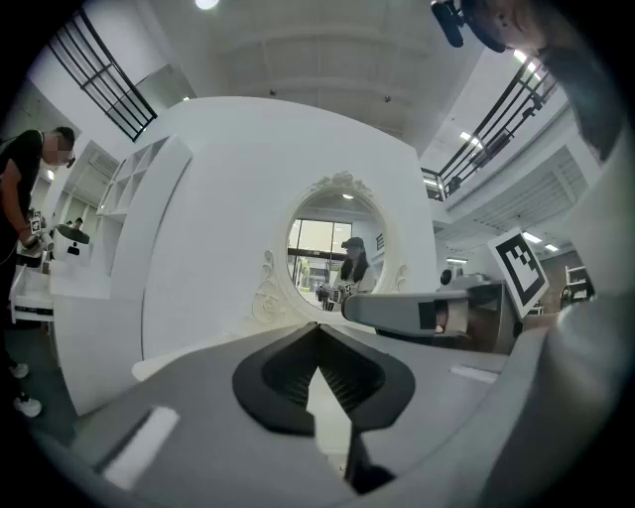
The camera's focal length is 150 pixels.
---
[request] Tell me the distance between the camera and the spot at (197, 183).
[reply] Looks like 31.5 inches.
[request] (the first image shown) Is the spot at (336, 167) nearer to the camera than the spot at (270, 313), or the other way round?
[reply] The spot at (270, 313).
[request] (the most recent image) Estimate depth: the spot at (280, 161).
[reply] Looks like 31.6 inches.
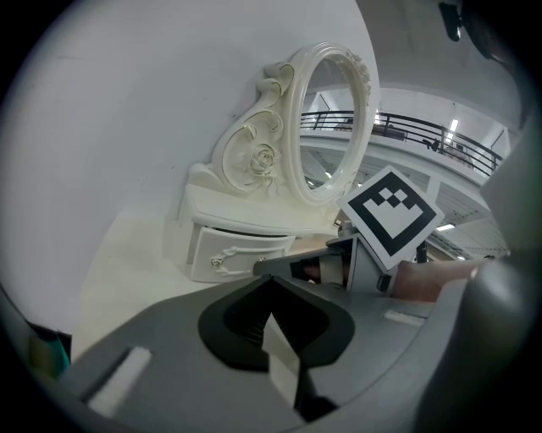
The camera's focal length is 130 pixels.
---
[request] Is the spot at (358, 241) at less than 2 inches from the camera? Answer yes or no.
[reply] no
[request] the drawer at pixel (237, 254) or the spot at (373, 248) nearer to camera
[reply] It's the spot at (373, 248).
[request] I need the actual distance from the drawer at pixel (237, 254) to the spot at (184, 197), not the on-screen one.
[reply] About 6.6 inches.
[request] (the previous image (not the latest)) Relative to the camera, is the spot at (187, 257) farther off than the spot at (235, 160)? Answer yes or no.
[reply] no
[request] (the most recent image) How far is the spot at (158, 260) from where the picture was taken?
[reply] That's 5.4 inches.
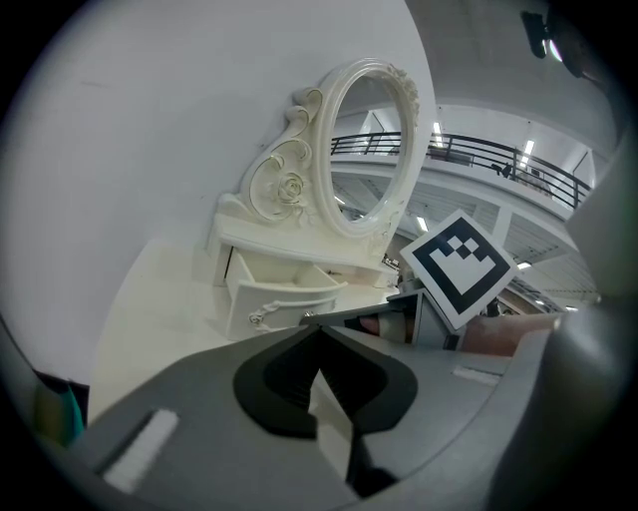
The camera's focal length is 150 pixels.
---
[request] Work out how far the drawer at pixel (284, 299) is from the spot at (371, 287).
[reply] roughly 20.4 inches
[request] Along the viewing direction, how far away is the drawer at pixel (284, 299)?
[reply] The camera is 6.1 inches from the drawer at pixel (284, 299).
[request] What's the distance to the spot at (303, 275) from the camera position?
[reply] Depth: 11.5 inches.
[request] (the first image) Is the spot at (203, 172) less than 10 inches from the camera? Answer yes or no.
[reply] no
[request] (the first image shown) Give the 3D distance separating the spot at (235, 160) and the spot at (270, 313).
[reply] ~38.1 inches
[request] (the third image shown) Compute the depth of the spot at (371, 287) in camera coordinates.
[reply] Maybe 23.5 inches.
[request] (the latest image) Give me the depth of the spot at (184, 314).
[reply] 5.3 inches from the camera.
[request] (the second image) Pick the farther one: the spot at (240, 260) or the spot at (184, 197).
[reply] My answer is the spot at (184, 197).
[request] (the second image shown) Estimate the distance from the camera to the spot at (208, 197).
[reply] I'd say 7.5 inches.
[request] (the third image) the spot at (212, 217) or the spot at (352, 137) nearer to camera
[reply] Closer: the spot at (212, 217)
